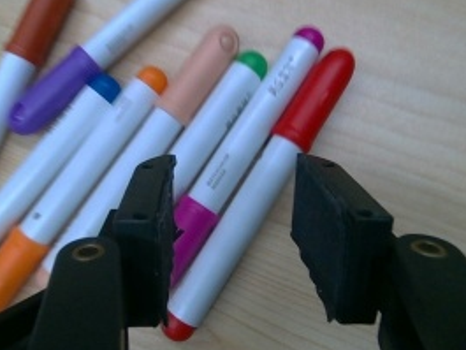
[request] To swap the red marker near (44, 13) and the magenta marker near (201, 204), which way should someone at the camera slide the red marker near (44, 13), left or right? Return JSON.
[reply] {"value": "right"}
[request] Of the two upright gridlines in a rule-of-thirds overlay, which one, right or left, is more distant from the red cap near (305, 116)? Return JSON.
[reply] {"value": "left"}
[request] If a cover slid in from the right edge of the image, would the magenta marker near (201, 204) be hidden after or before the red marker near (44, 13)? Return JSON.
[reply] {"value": "before"}
